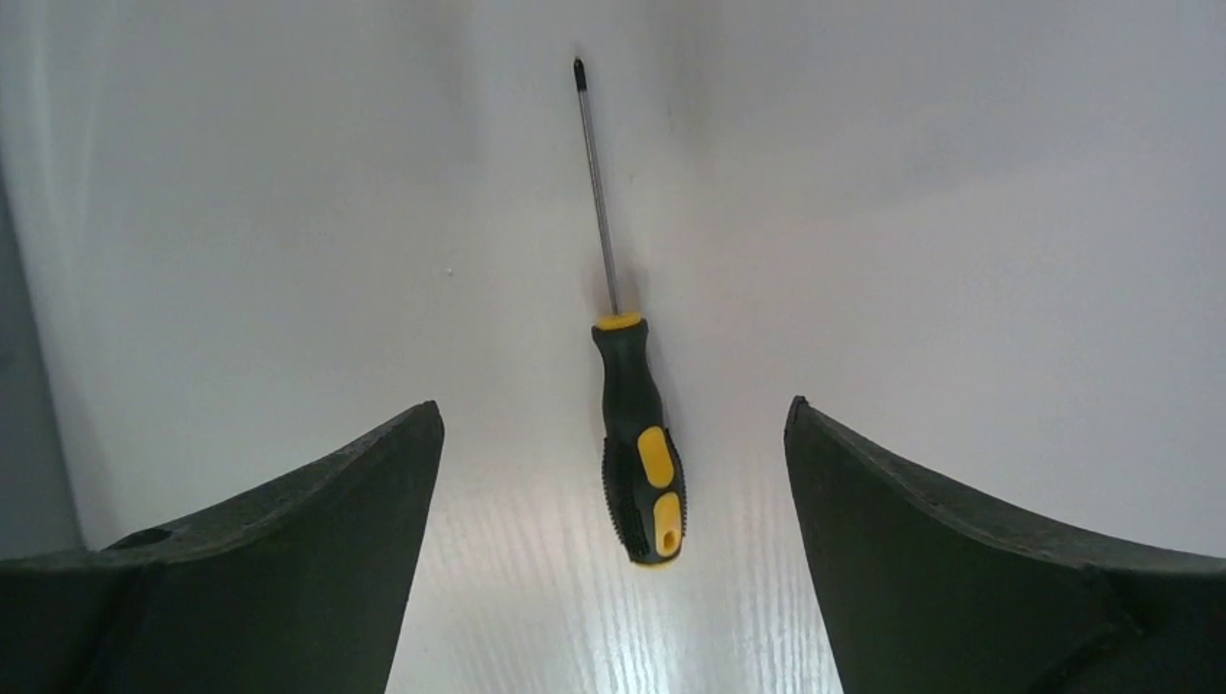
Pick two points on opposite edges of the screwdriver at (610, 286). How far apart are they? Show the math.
Real size ≈ 15.3 cm
Edges: (574, 64), (657, 563)
Size in the image = √((657 - 574)² + (563 - 64)²) = 506 px
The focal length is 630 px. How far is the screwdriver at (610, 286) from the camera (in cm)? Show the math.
Depth = focal length × real size / size in the image = 630 × 15.3 / 506 = 19.0 cm
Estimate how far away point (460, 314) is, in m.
0.20
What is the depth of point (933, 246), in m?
0.19
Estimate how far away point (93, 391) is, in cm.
21.4
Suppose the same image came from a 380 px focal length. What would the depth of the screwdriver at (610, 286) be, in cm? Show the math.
Depth = focal length × real size / size in the image = 380 × 15.3 / 506 = 11.5 cm
